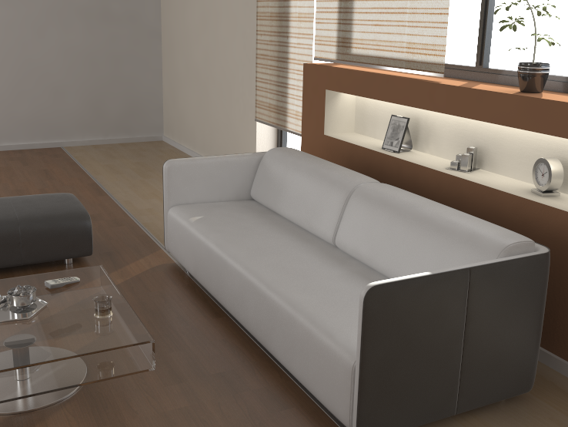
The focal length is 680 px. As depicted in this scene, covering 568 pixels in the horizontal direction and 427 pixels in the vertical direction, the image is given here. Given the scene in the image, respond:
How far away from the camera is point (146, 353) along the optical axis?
9.10 feet

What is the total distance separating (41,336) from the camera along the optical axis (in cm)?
268

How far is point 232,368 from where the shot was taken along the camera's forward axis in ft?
10.1

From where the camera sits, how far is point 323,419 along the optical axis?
2.71 metres

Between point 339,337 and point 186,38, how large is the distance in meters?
5.46

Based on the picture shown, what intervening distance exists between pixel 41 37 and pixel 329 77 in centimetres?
427

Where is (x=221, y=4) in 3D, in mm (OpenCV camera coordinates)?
(-593, -1976, 6390)

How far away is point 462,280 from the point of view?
2.50 meters

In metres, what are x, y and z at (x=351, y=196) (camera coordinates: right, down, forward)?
(0.35, -0.09, 3.52)

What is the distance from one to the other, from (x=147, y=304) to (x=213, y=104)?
11.5ft

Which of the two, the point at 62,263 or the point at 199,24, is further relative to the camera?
the point at 199,24

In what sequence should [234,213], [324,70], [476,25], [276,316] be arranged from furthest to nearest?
[324,70] → [234,213] → [476,25] → [276,316]

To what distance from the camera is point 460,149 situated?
3.91 metres

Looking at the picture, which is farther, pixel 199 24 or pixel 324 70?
pixel 199 24

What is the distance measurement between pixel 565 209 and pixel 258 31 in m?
3.41

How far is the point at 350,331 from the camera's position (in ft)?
8.52

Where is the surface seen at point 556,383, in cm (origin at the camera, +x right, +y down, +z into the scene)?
(119, 74, 302)

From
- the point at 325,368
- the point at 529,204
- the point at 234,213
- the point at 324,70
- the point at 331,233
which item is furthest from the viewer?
the point at 324,70

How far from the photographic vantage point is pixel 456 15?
3.96 m

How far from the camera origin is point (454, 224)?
2.90 metres

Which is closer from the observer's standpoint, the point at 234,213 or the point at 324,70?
the point at 234,213

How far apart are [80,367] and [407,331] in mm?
1279

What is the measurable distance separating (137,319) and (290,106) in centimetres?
288
